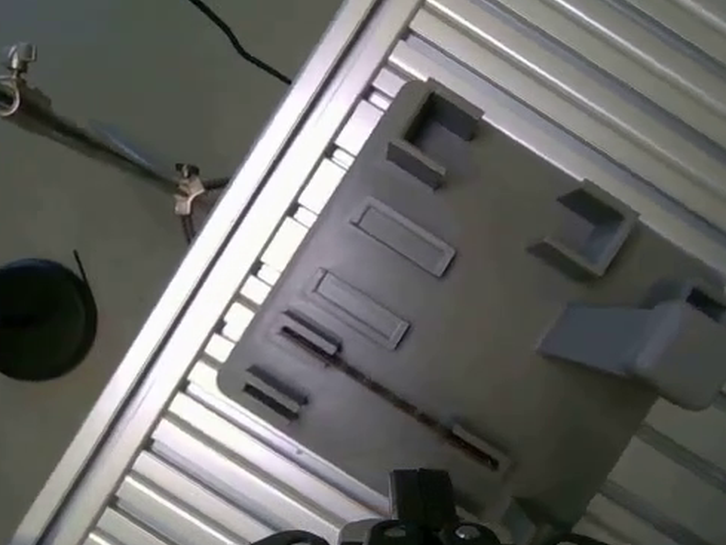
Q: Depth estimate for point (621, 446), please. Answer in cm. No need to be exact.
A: 33
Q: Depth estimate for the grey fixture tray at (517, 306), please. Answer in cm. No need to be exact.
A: 33
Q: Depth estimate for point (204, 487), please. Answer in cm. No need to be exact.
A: 33
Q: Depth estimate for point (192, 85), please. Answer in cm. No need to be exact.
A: 116
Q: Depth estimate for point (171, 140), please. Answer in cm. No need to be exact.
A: 116
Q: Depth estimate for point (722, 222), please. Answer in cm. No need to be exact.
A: 33
